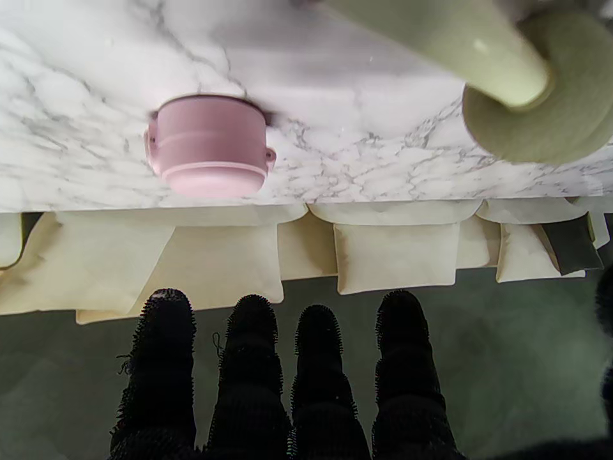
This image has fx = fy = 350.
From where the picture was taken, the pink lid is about seven inches away.
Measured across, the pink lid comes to three inches.
